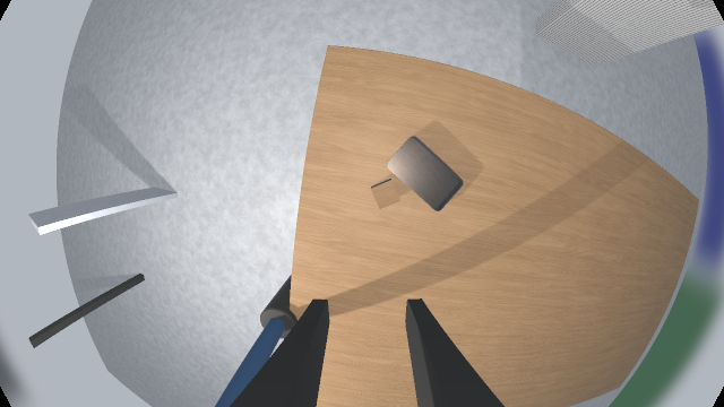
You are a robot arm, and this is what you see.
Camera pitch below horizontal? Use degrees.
80
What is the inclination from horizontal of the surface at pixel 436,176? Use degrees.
0
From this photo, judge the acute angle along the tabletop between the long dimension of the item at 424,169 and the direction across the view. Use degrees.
41
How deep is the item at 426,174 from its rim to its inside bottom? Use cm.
2.4
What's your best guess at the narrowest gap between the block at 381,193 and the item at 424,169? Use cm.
1.0
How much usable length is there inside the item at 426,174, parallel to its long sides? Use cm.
12.4
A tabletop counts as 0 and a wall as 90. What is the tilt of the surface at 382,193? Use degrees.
0
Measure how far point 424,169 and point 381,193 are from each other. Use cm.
9.6
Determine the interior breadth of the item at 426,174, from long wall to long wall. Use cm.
7.1
